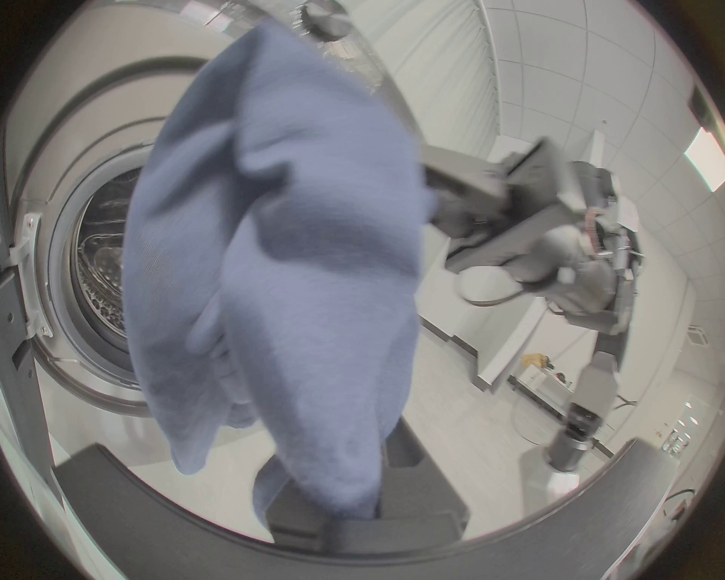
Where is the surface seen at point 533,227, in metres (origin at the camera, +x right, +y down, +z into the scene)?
(0.082, -0.030, 0.073)

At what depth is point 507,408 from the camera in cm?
135.0

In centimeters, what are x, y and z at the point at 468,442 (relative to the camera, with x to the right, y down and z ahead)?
(57.0, 81.9, 80.0)

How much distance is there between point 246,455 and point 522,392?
9.400 feet

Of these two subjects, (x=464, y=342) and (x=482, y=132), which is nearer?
(x=482, y=132)

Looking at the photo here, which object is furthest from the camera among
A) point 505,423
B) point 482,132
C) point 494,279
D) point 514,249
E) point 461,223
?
point 494,279

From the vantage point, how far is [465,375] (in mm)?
1647

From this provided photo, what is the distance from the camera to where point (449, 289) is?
2246mm

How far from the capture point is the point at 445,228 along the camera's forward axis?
128 millimetres

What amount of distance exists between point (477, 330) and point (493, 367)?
94.9cm

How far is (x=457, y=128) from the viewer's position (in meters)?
1.204

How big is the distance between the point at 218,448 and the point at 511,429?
1774 millimetres

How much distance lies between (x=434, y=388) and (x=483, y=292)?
152.3 cm

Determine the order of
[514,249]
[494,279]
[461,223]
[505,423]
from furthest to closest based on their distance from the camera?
1. [494,279]
2. [505,423]
3. [461,223]
4. [514,249]

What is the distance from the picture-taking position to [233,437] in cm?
36.3

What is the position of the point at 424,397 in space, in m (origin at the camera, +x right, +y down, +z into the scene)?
(0.370, 0.640, 1.052)

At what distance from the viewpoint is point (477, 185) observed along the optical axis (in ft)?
0.264

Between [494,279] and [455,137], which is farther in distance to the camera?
[494,279]

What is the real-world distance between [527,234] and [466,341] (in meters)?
2.712

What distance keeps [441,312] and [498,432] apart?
1.496 m

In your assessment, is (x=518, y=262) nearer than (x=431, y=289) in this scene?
Yes

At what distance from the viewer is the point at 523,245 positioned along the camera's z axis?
85 mm

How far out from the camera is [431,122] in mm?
982
